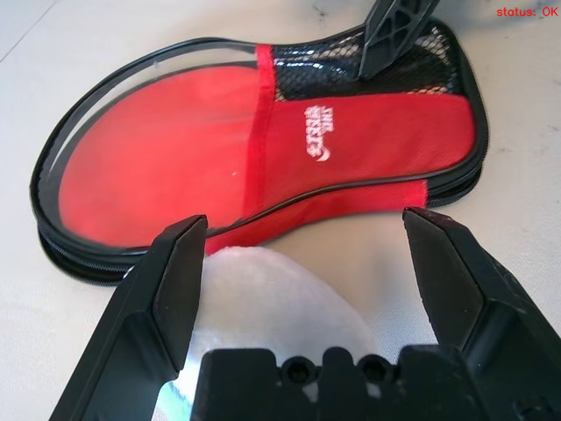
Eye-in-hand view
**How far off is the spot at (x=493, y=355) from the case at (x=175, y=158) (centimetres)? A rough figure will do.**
20 cm

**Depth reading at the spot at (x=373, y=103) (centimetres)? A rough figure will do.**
20 cm

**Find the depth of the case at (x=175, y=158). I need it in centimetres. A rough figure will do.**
22 cm

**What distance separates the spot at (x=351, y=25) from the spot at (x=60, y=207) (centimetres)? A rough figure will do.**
25 cm

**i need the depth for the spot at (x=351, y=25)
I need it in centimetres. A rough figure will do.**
28 cm

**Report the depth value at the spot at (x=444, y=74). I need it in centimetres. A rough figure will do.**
20 cm

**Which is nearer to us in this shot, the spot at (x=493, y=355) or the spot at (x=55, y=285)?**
the spot at (x=493, y=355)

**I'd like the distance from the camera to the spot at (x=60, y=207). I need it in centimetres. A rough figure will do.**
22 cm

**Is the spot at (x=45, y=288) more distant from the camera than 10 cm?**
yep

